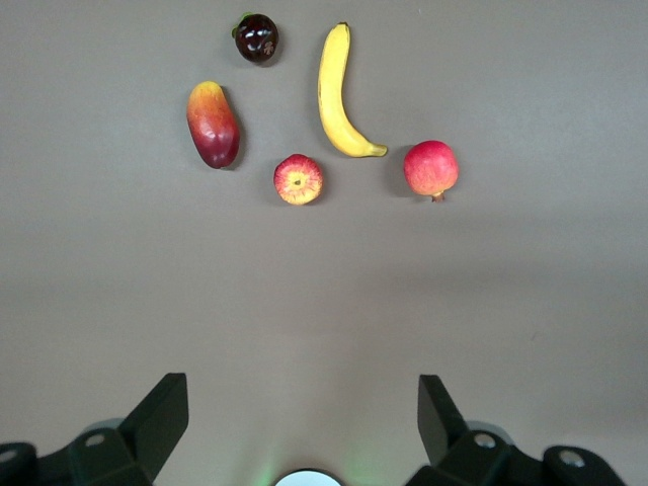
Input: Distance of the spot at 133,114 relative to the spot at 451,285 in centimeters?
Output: 56.7
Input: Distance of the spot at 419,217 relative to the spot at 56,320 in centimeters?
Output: 63.8
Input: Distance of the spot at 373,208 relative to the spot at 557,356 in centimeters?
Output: 40.6
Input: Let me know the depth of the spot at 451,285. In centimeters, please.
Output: 64.0
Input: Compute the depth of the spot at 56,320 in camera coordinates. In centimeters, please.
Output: 66.9
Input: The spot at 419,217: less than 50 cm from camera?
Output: no
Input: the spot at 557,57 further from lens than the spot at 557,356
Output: no
